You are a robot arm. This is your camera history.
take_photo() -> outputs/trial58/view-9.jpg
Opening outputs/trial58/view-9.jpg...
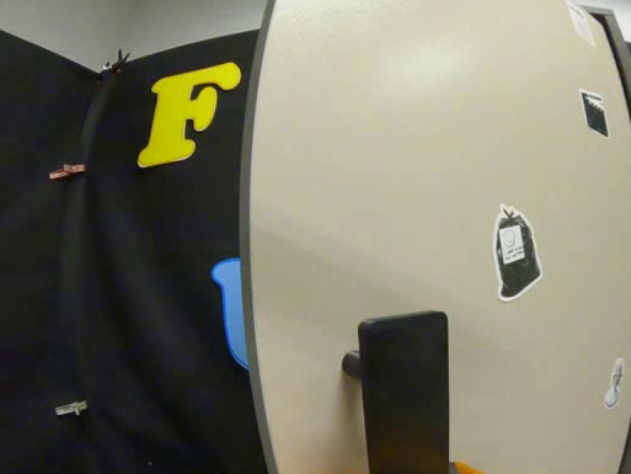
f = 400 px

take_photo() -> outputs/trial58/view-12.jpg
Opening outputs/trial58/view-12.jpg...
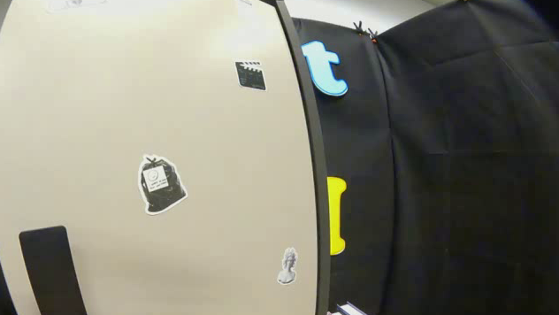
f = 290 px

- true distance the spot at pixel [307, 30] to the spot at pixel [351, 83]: 298 millimeters.
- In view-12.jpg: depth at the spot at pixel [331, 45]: 1104 millimeters.
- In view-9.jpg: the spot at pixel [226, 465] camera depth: 799 millimeters.
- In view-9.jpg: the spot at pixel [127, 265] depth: 887 millimeters.
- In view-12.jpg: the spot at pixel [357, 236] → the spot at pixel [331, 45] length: 851 millimeters.
